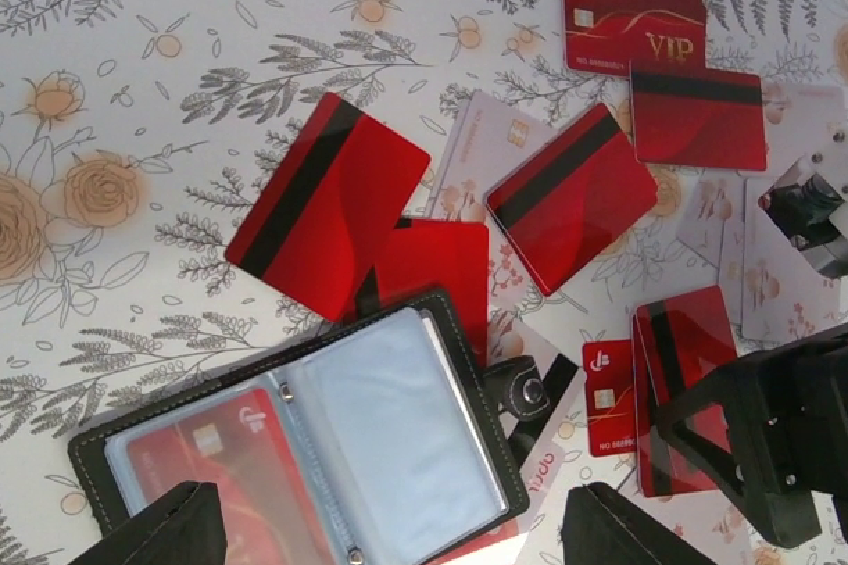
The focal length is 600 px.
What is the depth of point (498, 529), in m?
0.265
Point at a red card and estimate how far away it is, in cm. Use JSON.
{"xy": [315, 229], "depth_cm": 24.9}
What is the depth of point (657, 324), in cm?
29.4
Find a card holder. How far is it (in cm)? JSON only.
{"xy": [368, 479], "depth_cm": 23.9}
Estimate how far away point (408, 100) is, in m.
0.267
